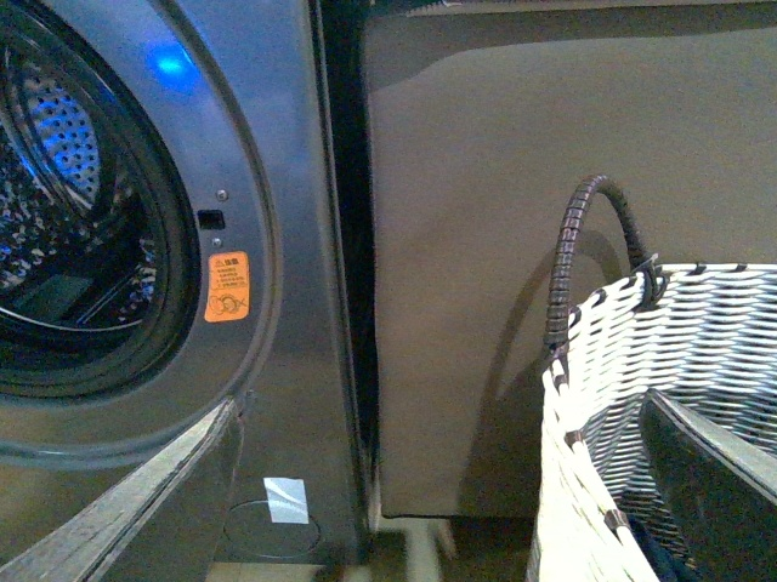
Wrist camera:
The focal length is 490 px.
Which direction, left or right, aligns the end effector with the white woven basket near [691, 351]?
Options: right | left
right
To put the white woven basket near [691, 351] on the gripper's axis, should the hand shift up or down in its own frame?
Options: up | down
down
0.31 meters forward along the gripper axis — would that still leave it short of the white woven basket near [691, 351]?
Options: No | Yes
No
